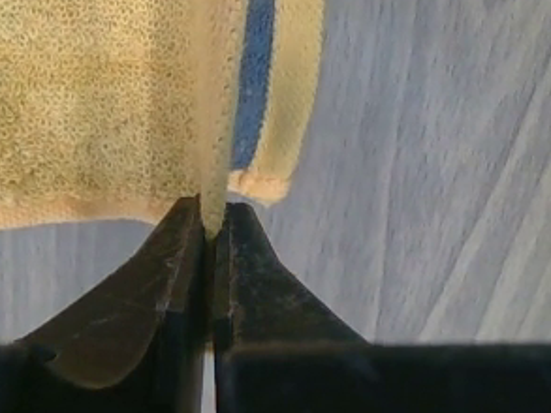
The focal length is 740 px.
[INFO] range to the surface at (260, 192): 17.3 cm
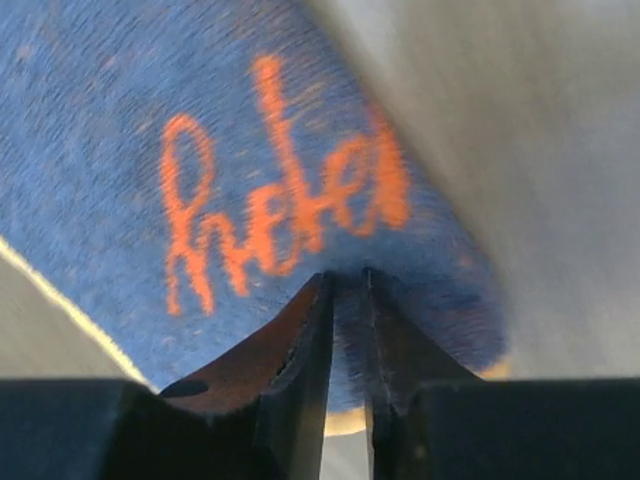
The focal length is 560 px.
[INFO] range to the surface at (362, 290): 14.7 cm
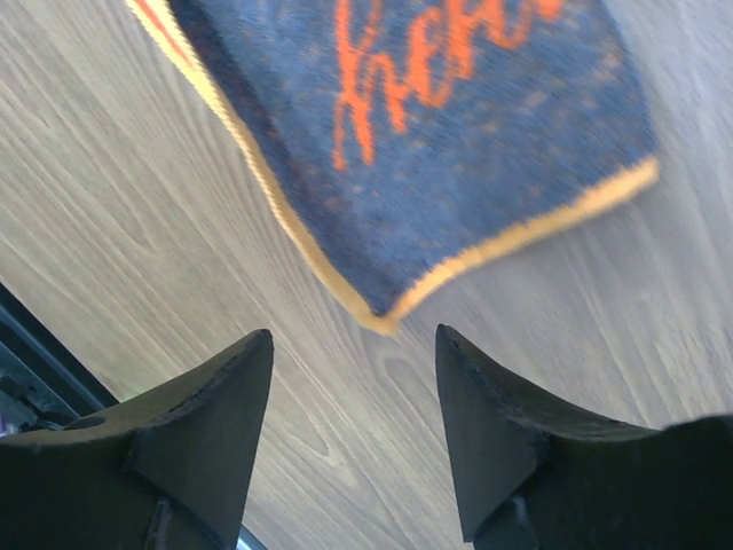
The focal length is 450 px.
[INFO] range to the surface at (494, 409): 8.1 cm
